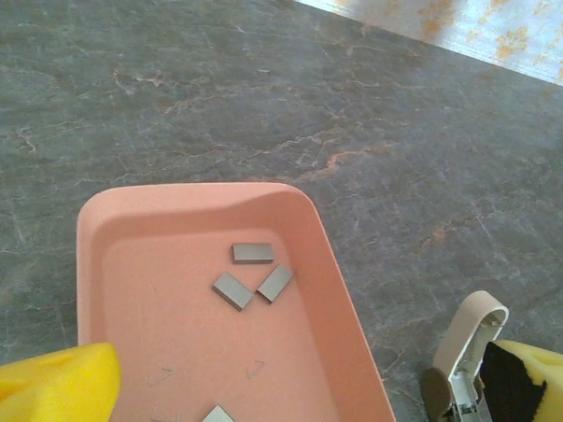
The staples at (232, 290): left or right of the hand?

left

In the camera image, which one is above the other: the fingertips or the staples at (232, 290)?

the staples at (232, 290)

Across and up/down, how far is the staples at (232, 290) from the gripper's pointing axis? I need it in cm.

left by 4.0, then down by 6.1

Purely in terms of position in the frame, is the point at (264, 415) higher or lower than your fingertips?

lower

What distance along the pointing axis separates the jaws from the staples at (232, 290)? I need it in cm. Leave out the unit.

11.3

